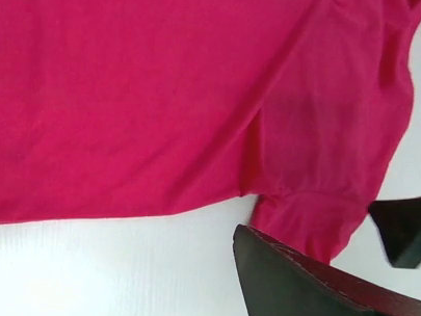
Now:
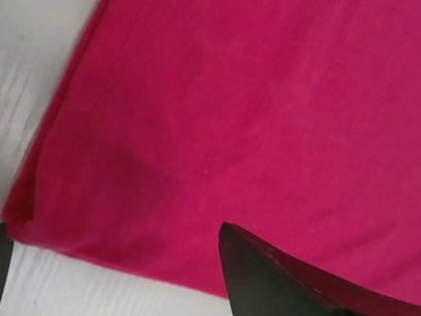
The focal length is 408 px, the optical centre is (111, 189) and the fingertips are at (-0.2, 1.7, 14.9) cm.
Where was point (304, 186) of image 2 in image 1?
[93, 138]
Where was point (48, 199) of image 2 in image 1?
out of view
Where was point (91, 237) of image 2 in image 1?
out of view
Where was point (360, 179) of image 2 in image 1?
[132, 119]
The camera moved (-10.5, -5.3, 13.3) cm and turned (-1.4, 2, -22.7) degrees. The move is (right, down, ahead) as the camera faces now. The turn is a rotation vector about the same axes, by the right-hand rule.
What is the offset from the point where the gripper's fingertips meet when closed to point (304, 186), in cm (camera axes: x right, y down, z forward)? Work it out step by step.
Match in image 1: (93, 138)
Lens distortion: small
Without the rotation = (93, 138) rotated by (1.4, -2, 22.7) degrees = (102, 122)
Parallax in x = 102 - 304 = -202 px
Pixels from centre = 102 - 111 = -9 px
Depth = (focal length * move right - pixels from centre * move ahead) / parallax = (408 * (-10.5) - (-9) * 13.3) / (-202) = (-4284 - (-119.7)) / (-202) = -4164.3 / (-202) = 20.6 cm
Right of the camera ~ 9.9 cm
Down from the camera ~ -0.2 cm
Offset = (right, down, depth) - fingertips = (9.9, -0.2, 20.6) - (-0.2, 1.7, 14.9) = (10.1, -1.9, 5.7) cm
Between the fingers? no
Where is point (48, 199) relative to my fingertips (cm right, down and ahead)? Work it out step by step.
Match in image 1: out of view, so can't triangulate
Depth ~ 15.3 cm
Right of the camera = (x - centre x) * depth / focal length = (48 - 111) * 15.3 / 408 = -2.4 cm
Down from the camera = (y - centre y) * depth / focal length = (199 - 189) * 15.3 / 408 = 0.4 cm
Offset = (right, down, depth) - fingertips = (-2.4, 0.4, 15.3) - (-0.2, 1.7, 14.9) = (-2.2, -1.3, 0.4) cm
Between the fingers? maybe
